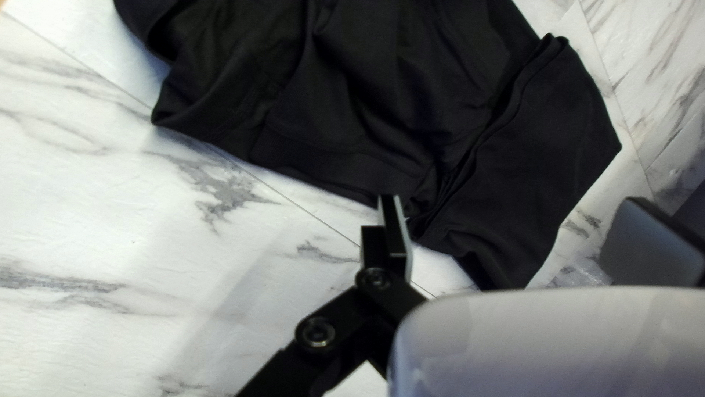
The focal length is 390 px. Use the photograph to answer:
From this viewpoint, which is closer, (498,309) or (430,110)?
(498,309)

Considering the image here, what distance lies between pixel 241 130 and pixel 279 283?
15.4 cm

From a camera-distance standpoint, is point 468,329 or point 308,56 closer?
point 468,329

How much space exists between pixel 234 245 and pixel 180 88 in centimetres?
13.7

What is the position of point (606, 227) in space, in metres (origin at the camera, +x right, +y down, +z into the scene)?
(0.381, 0.041, 0.562)

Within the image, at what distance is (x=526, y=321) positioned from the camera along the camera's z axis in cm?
7.0

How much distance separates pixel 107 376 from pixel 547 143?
43.9cm

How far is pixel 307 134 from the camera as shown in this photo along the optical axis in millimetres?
255

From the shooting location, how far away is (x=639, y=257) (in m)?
0.130

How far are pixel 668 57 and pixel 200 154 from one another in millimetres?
533

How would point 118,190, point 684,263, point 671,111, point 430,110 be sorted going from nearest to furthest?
point 684,263, point 118,190, point 430,110, point 671,111

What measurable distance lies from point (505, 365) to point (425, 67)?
248mm

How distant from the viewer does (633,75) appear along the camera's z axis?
44.2cm

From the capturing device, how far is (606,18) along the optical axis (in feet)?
1.261

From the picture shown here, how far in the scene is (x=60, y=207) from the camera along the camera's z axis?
24.4cm

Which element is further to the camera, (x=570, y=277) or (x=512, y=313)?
(x=570, y=277)

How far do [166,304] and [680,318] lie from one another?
1.032 feet

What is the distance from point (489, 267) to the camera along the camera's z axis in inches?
16.73

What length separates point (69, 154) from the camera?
0.768 feet

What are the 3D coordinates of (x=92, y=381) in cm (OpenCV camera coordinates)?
(-19.8, 14.3, 30.5)

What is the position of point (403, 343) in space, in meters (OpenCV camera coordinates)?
(0.011, 0.026, 0.070)

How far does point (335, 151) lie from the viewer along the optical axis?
0.285 m

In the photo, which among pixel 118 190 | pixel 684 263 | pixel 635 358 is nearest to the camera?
pixel 635 358
